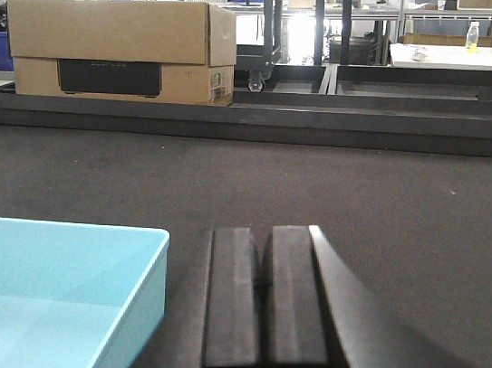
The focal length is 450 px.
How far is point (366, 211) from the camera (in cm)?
70.5
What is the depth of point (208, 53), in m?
1.013
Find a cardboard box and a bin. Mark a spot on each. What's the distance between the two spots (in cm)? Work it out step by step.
Cardboard box: pixel (117, 52), depth ≈ 103.8 cm
Bin: pixel (58, 297), depth ≈ 50.2 cm
Offset in the image plane ≈ 38.5 cm
Depth offset = 103.8 - 50.2 = 53.6 cm
Distance = sqrt(offset in the image plane^2 + depth offset^2) = sqrt(38.5^2 + 53.6^2) = 66.0 cm
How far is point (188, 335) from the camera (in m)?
0.076
